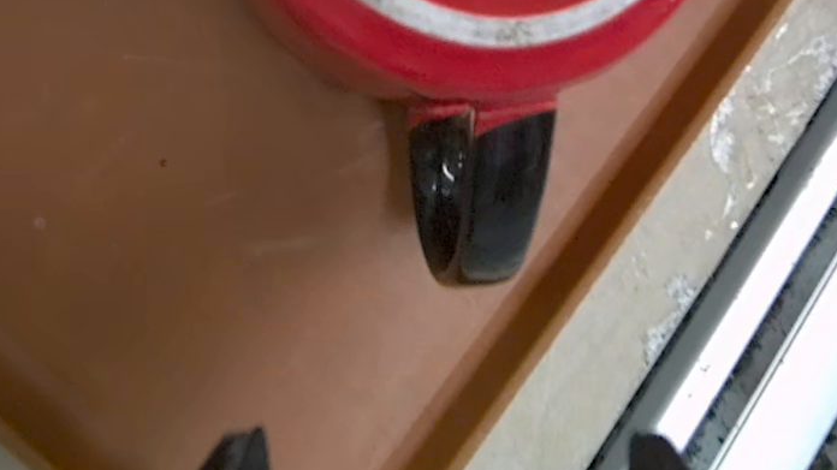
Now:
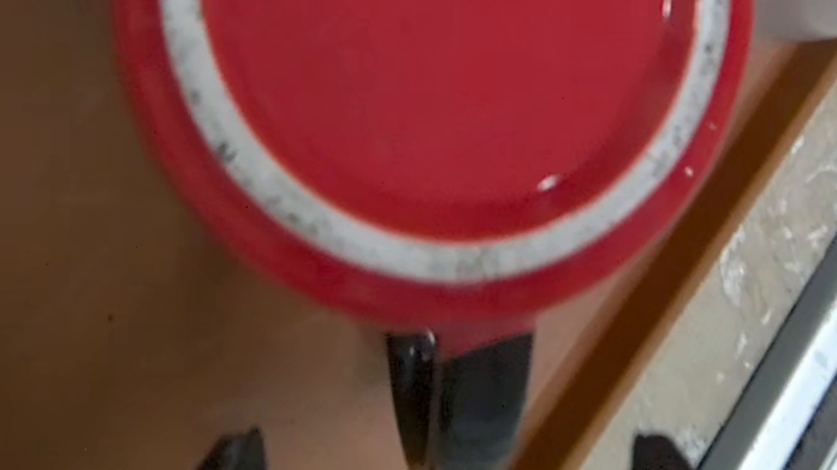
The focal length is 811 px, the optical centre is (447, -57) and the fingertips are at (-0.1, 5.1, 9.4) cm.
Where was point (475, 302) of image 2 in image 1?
[510, 66]
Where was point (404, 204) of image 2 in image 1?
out of view
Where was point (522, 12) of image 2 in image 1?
out of view
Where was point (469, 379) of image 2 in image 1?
[499, 157]
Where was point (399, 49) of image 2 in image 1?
out of view
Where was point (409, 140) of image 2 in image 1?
out of view
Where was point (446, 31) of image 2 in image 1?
out of view
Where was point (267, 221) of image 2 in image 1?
out of view
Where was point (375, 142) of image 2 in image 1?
out of view
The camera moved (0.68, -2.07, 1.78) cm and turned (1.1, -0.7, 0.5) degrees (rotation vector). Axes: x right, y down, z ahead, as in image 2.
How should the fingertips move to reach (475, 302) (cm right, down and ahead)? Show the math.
Match in image 1: (510, 66)
Lens distortion: small
Corrected for the turn = (510, 66) rotated by (-1.1, 0.7, -0.5) degrees = (521, 82)
Parallax in y = 82 - 302 = -220 px
Pixels from centre = 82 - (-57) = 139 px
Depth = (focal length · move down - pixels from centre · move ahead) / parallax = (811 · (-2.07) - 139 · 1.78) / (-220) = (-1678.77 - 247.42) / (-220) = -1926.19 / (-220) = 8.8 cm
Right of the camera ≈ 0.3 cm
Down from the camera ≈ 3.6 cm
From the fingertips = (right, down, depth) - fingertips = (0.3, 3.6, 8.8) - (-0.1, 5.1, 9.4) = (0.4, -1.5, -0.6) cm
Would closing now pinch that exact spot? maybe
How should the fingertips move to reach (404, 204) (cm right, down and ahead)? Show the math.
Match in image 1: out of view, so can't triangulate
Depth ≈ 9.3 cm
Right of the camera ≈ -0.5 cm
Down from the camera ≈ 2.8 cm
From the fingertips = (right, down, depth) - fingertips = (-0.5, 2.8, 9.3) - (-0.1, 5.1, 9.4) = (-0.4, -2.3, -0.1) cm
Would closing now pinch that exact spot? no
